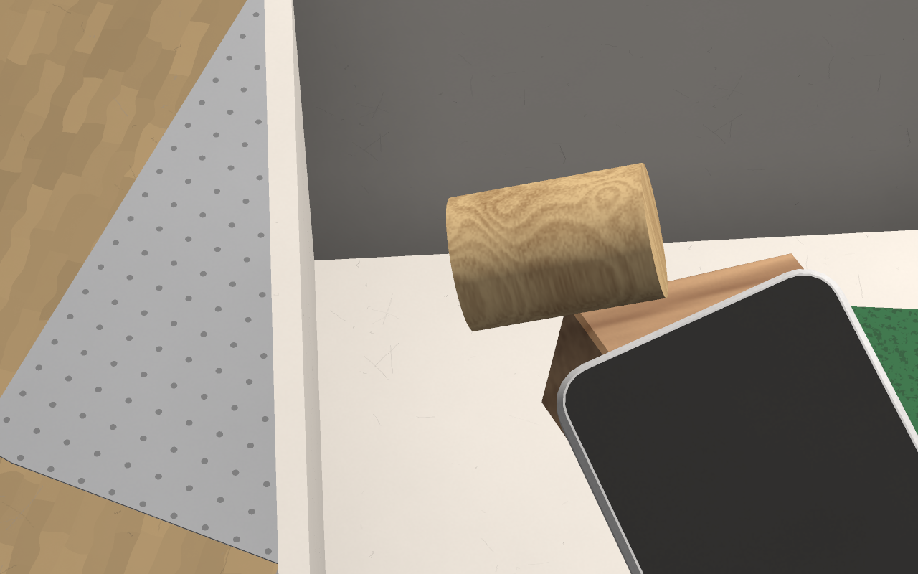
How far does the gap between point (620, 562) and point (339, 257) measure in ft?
0.387

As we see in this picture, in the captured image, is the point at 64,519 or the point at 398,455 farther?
the point at 64,519

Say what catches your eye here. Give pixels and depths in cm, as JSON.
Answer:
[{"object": "cylinder", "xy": [556, 247], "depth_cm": 61.8}]

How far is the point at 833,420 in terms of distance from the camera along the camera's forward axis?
23.88 inches

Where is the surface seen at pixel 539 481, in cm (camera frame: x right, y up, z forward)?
(2.0, -4.9, 70.6)

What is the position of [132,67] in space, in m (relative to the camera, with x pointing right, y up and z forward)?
(-0.185, 0.124, 1.571)

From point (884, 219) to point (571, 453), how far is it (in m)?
0.111

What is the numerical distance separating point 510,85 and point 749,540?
147mm

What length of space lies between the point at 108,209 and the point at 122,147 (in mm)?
43

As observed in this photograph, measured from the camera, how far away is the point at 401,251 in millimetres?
745

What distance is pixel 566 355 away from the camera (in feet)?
2.123

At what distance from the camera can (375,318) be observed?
73.5 cm

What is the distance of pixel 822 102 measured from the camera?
2.308 ft

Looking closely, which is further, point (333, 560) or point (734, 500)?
point (333, 560)

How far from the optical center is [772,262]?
0.664m

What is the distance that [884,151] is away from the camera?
2.368ft

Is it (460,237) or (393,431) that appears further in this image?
(393,431)

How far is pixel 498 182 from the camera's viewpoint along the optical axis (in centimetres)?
72.3
